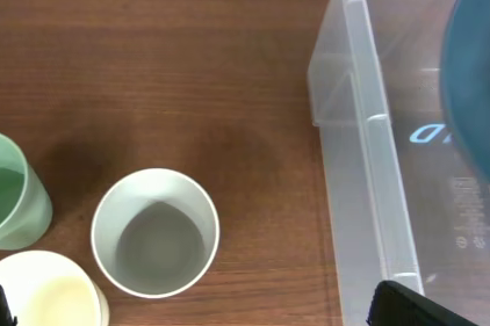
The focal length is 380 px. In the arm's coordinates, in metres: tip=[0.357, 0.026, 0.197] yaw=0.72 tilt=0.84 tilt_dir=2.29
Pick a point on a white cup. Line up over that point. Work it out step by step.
White cup: pixel (156, 223)
Where the gripper would land: (192, 314)
Offset right in the image ≈ -0.031 m
Offset up in the image ≈ 0.070 m
Image right, in the arm's axes = (cos(yaw), sin(yaw)) = (cos(0.72), sin(0.72)) = (0.752, 0.659)
Image up, in the arm's axes = (-sin(yaw), cos(yaw)) = (-0.659, 0.752)
Move = offset right × image right + offset up × image up = -0.031 × (0.752, 0.659) + 0.070 × (-0.659, 0.752) = (-0.069, 0.032) m
Target = tip + move = (0.357, 0.026) + (-0.069, 0.032) = (0.288, 0.058) m
Length of the move = √((-0.069)² + 0.032²) = 0.076 m
Lined up before the move (within 0.02 m)? 0.076 ≥ 0.02, so no
